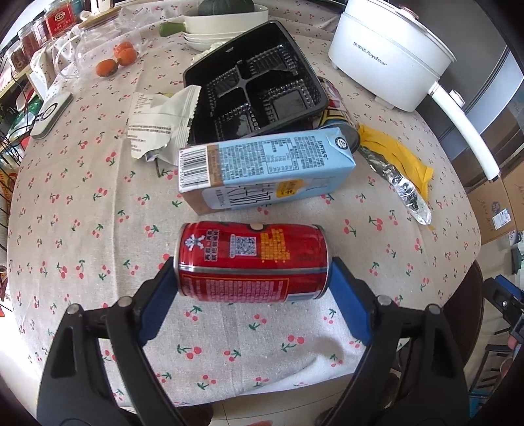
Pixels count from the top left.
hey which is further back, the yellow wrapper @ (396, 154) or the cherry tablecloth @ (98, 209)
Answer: The yellow wrapper.
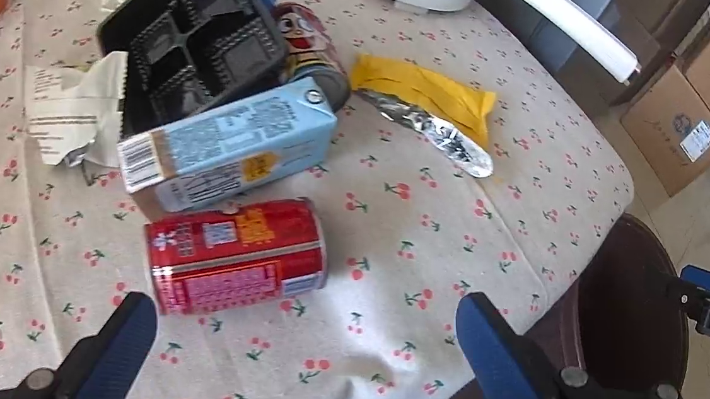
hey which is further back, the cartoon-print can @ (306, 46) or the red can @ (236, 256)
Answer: The cartoon-print can.
